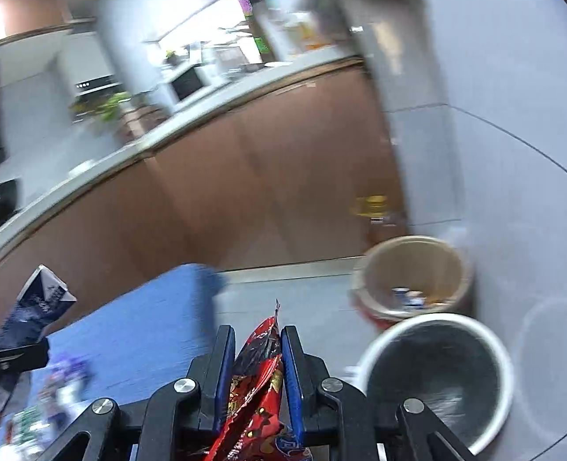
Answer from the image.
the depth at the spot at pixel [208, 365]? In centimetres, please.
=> 8 centimetres
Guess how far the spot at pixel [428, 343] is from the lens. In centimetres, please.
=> 38 centimetres
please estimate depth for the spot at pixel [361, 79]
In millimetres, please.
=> 659 millimetres
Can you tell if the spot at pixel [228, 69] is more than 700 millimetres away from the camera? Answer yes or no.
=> Yes
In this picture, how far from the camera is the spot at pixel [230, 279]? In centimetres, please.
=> 128 centimetres
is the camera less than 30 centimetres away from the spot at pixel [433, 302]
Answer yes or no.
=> No
